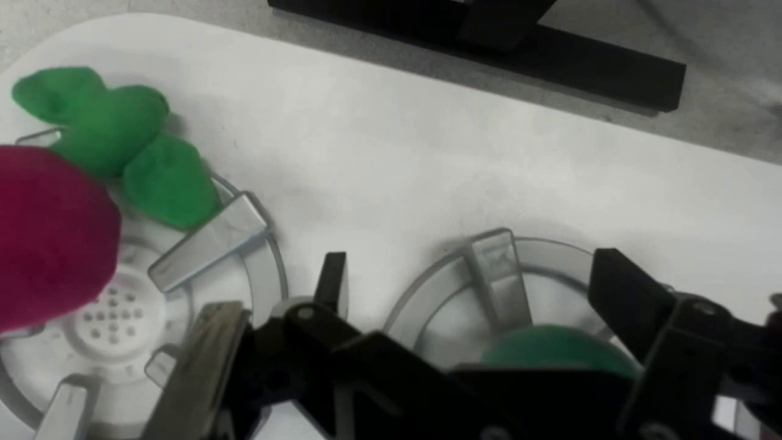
[INFO] the green plushie near (167, 181) width across: 0.034 m
